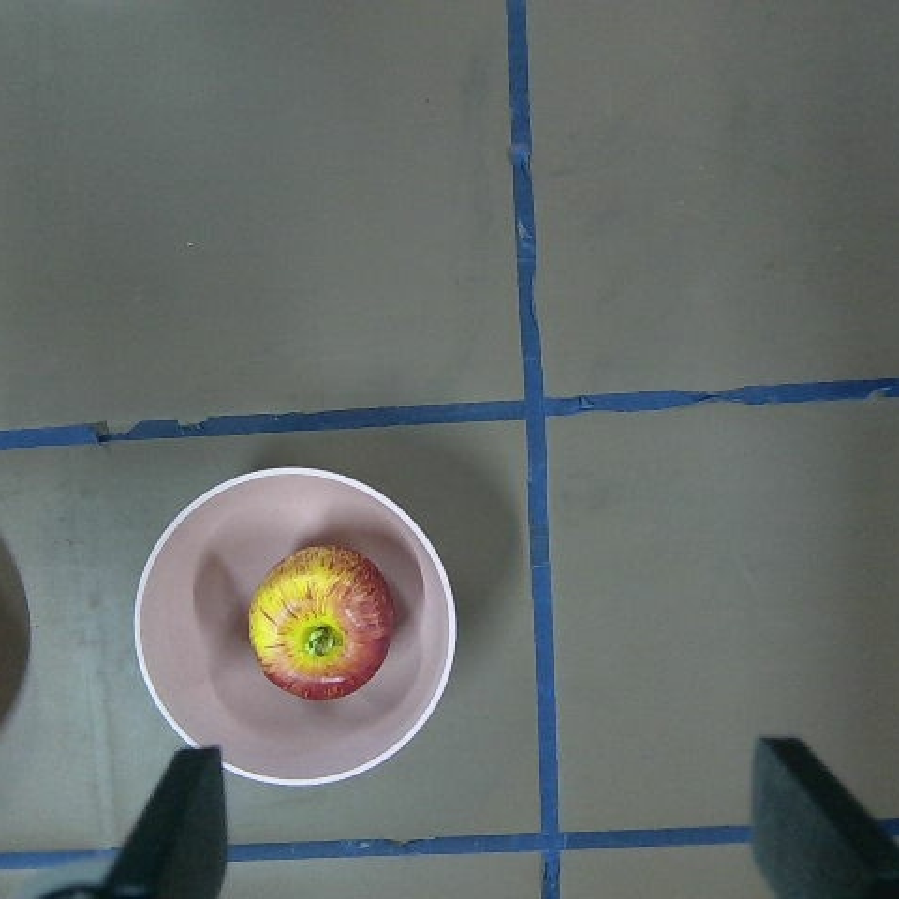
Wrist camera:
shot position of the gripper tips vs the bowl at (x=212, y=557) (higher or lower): lower
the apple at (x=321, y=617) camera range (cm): 40.5
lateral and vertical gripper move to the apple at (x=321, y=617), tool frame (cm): 5.8 left / 4.3 down
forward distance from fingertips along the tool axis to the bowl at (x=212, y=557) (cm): 29.0
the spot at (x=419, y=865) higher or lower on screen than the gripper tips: lower
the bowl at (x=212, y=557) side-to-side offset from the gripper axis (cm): 12.0 left
